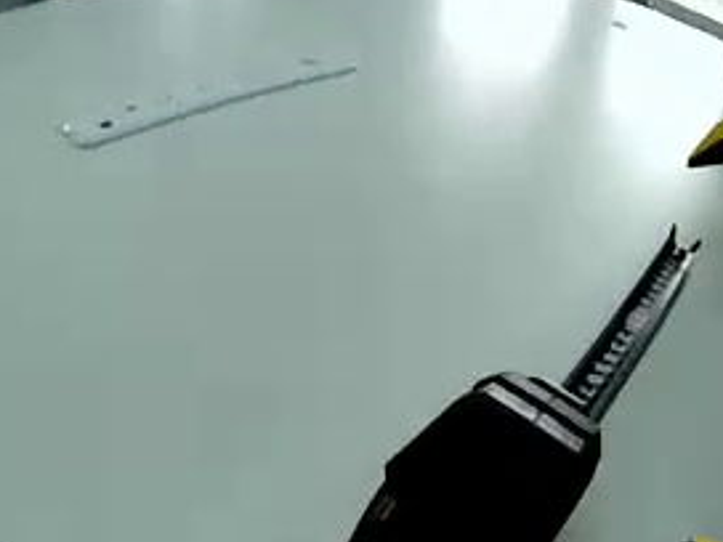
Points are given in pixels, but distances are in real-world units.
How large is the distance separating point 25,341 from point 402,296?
0.20m

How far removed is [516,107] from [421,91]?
0.310ft

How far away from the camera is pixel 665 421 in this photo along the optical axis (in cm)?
23.4

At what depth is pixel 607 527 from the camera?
0.632 feet

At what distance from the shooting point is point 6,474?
0.19m

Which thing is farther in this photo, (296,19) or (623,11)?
(623,11)

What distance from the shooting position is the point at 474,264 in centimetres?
31.7

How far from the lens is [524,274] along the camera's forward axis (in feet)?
1.02

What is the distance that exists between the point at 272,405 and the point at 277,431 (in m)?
0.01

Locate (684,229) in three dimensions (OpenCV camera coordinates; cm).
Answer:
(24.3, -3.2, 37.3)

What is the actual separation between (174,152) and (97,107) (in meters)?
0.13

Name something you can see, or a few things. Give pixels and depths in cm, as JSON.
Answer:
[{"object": "case", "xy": [466, 508], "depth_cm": 12.8}]

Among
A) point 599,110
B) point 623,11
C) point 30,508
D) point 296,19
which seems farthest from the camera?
point 623,11

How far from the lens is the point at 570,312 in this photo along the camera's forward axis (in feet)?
0.95

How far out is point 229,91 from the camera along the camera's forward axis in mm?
486

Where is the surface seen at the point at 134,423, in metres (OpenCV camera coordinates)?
(-0.095, 0.063, 0.216)

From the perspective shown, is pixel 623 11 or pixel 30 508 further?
pixel 623 11

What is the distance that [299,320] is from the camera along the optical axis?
0.27 meters
